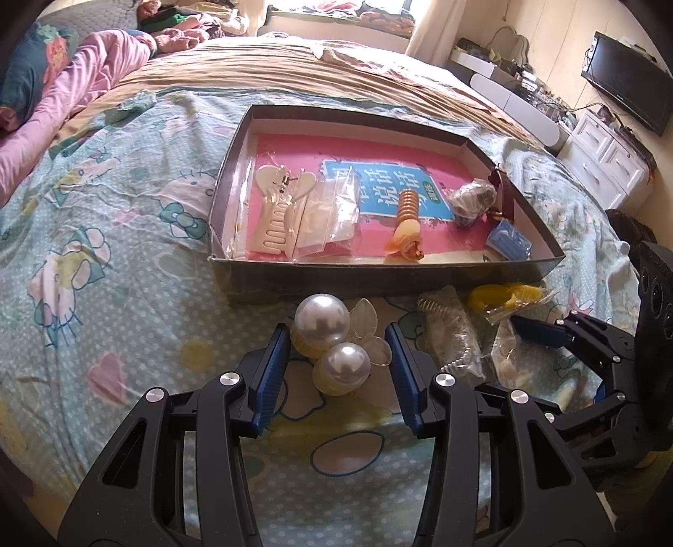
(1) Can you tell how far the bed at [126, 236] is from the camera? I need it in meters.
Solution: around 0.151 meters
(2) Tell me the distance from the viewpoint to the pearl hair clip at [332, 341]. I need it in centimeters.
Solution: around 10.1 centimeters
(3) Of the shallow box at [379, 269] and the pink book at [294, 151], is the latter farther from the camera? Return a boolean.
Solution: true
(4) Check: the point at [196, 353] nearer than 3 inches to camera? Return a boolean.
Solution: false
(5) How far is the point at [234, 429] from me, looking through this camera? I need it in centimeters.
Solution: around 6.2 centimeters
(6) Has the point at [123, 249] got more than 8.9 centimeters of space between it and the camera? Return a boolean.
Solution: true
